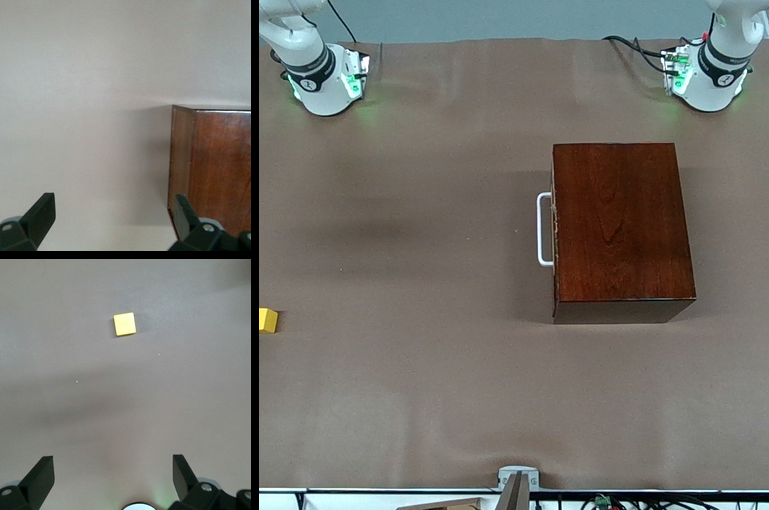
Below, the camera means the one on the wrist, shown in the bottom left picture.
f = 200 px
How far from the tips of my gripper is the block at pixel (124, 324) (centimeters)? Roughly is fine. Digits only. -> 40
